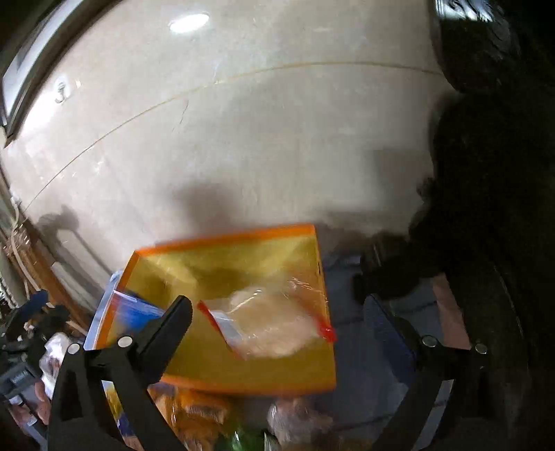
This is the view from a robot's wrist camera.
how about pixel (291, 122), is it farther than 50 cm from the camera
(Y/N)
N.
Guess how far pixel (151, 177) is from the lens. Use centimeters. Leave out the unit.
27.8
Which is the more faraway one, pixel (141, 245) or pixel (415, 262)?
pixel (141, 245)
